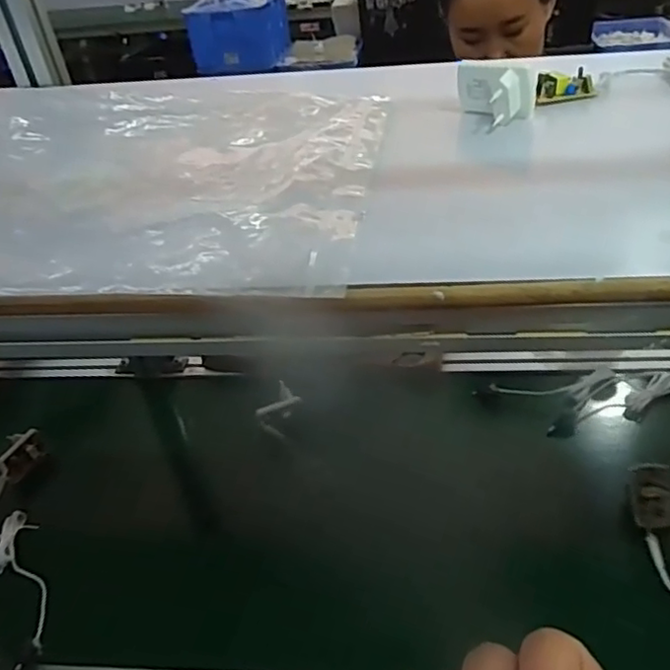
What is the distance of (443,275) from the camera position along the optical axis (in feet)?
1.022

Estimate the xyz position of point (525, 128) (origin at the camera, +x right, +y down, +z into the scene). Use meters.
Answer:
(0.143, -0.155, 0.458)

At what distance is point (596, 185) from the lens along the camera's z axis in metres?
0.383

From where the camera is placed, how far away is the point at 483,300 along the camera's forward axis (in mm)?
298

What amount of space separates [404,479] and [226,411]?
28.2 cm

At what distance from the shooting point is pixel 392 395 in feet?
2.672

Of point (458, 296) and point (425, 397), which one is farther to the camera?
point (425, 397)

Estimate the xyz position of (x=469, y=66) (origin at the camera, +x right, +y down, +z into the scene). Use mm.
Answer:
(103, -206, 470)

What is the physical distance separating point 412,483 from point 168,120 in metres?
0.510

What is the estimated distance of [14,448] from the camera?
0.793 metres

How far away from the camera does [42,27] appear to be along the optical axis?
2.284ft

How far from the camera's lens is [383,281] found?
31.3 centimetres

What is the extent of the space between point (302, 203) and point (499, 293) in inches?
5.22

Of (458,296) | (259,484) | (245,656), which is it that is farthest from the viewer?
(259,484)

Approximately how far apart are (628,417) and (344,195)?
0.537m

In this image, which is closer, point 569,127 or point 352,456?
point 569,127

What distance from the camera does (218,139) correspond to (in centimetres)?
48.8

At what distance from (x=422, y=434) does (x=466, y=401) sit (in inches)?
2.79

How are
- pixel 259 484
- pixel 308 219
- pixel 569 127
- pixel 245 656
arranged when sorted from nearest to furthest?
pixel 308 219 → pixel 569 127 → pixel 245 656 → pixel 259 484

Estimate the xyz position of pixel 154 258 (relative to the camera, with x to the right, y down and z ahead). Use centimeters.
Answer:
(-9.5, -4.1, 34.1)

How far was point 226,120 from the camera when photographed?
1.678 ft

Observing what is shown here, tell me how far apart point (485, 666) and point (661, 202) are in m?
0.266

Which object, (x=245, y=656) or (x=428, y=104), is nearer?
(x=428, y=104)
